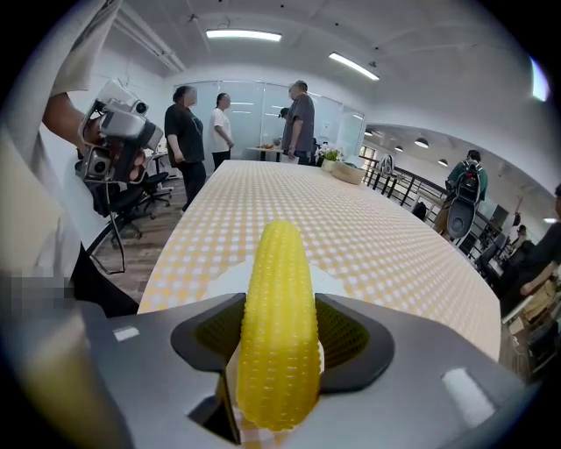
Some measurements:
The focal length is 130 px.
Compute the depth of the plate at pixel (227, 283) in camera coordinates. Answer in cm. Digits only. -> 13.5
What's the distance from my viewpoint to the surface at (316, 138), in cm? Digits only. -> 316.4
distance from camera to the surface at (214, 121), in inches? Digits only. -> 56.0
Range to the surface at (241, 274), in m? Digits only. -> 0.146
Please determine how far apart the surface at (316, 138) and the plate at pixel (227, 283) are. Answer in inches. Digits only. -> 159.9
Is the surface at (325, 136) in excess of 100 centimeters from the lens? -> Yes
